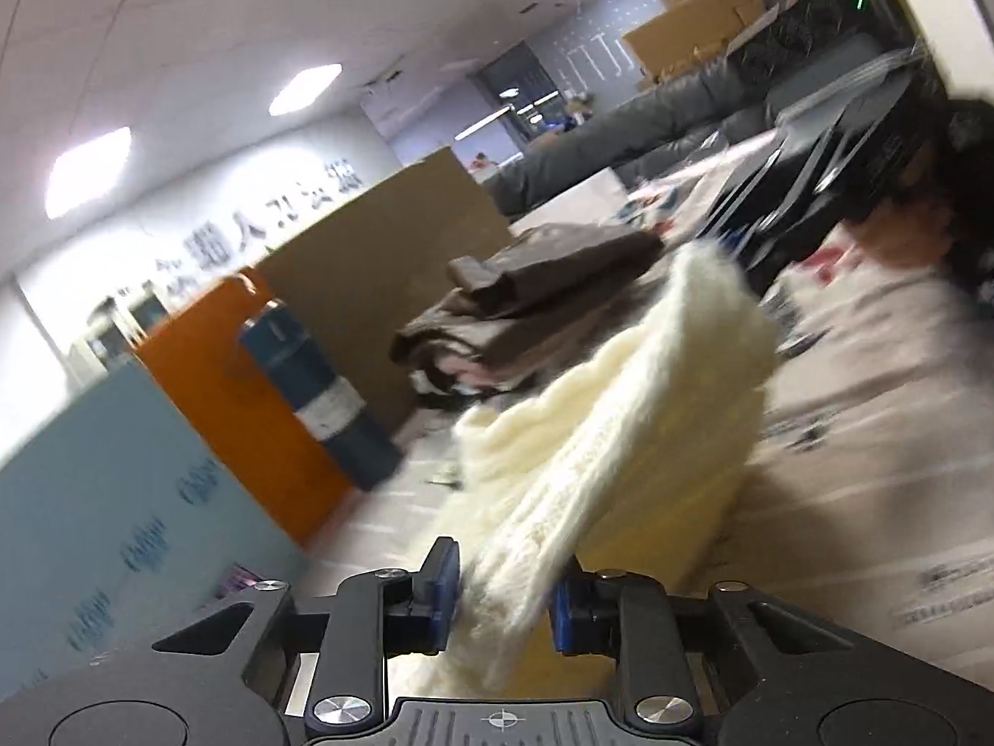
distance camera to the dark blue vacuum bottle (m)	0.522
the brown cardboard carton at pixel (366, 269) range from camera (m)	0.675
gripper opening for the dark blue vacuum bottle (m)	0.060
